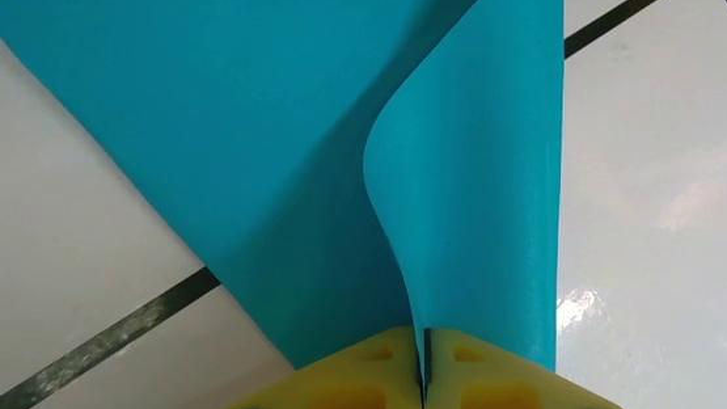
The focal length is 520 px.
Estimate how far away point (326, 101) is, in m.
0.097
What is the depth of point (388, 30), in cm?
10.3
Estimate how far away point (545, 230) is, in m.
0.106
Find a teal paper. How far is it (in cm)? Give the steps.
Pixel: (304, 41)
Opposite edges: (68, 107), (561, 107)
Size in pixels = 561 − 68 = 493 px
Actual size ≈ 9.3 cm
Distance = focal length × actual size ÷ size in pixels = 520 × 9.3 ÷ 493 = 9.8 cm
